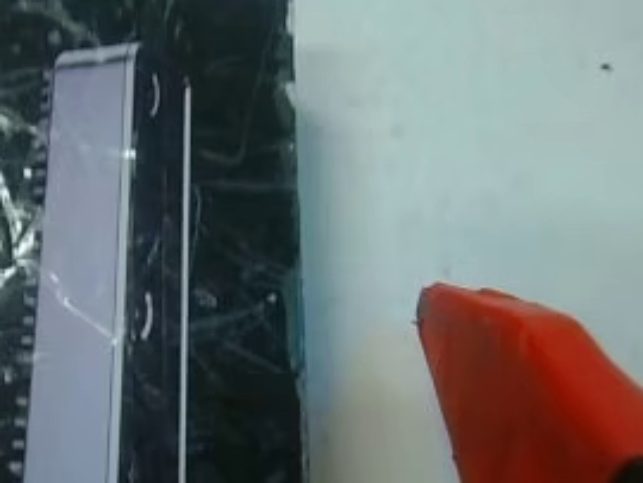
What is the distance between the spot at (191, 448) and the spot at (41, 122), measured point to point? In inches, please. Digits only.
2
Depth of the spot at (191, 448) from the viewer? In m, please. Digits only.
0.09
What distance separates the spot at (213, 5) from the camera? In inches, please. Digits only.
5
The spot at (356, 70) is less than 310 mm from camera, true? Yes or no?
yes
